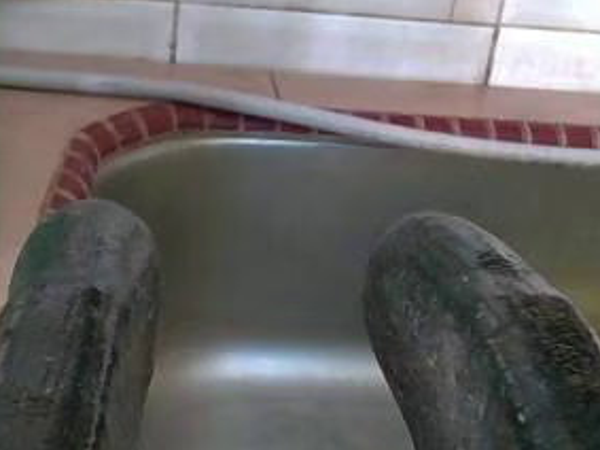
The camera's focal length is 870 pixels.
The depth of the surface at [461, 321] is 0.083 meters.
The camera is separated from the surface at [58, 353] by 0.068 meters.
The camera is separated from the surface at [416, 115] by 0.457 meters.
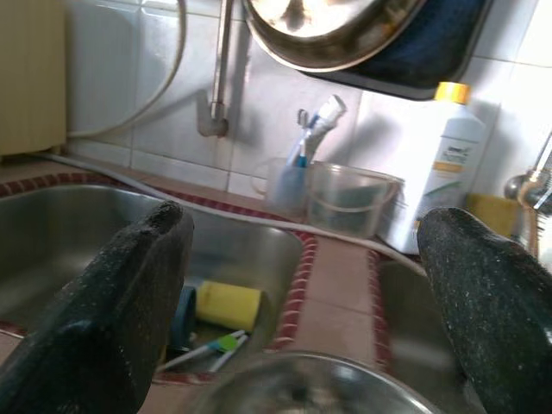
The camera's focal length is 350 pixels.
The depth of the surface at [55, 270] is 0.522 meters.
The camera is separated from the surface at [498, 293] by 0.067 meters.
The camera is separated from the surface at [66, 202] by 0.522 meters.
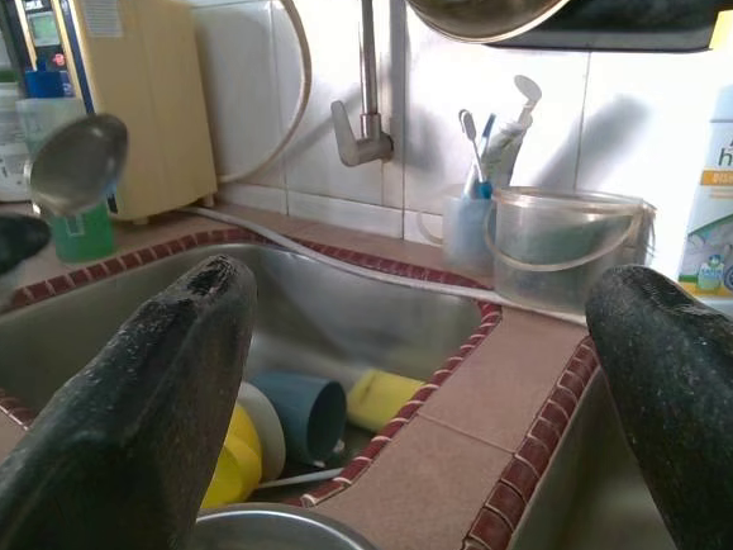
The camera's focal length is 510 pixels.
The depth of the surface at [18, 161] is 0.773 meters.
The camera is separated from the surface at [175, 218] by 0.697 meters.
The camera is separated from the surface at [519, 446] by 0.283 meters.
